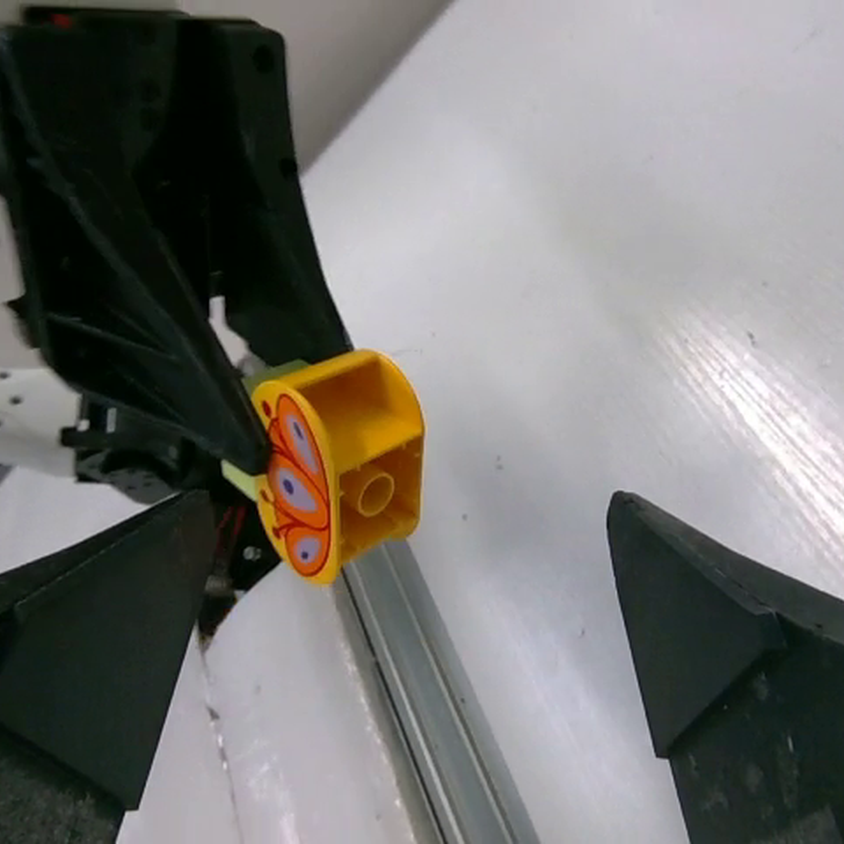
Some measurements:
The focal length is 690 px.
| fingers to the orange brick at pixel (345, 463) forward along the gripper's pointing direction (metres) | 0.021 |
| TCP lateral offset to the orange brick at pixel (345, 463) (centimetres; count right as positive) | -1.7 |
